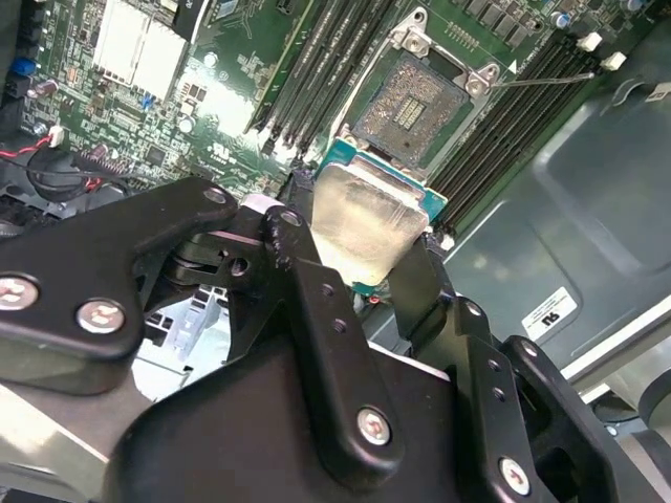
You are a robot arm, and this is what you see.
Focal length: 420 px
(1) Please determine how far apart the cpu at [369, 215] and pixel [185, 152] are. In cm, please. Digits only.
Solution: 18.8
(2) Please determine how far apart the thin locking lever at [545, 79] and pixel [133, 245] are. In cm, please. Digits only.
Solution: 26.2
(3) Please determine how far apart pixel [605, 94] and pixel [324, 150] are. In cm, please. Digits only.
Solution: 17.7
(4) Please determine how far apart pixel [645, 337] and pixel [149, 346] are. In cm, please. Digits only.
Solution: 28.0
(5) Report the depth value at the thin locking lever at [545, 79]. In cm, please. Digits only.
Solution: 25.0
